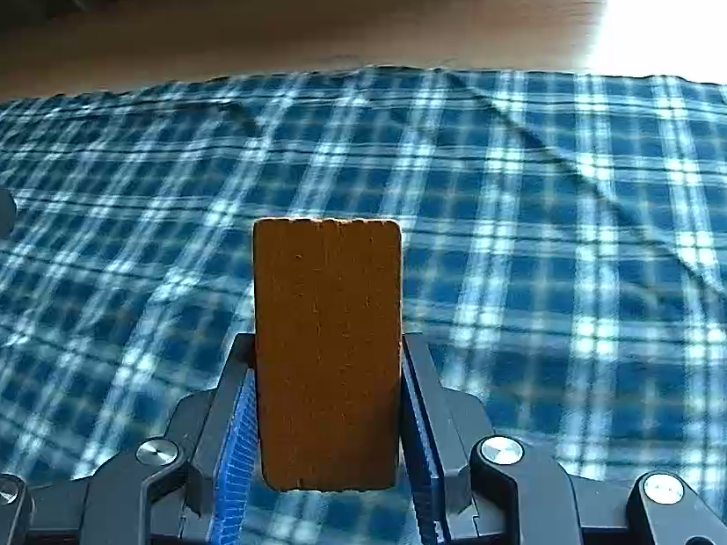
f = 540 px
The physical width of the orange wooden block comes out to one inch.
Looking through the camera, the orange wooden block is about four inches away.
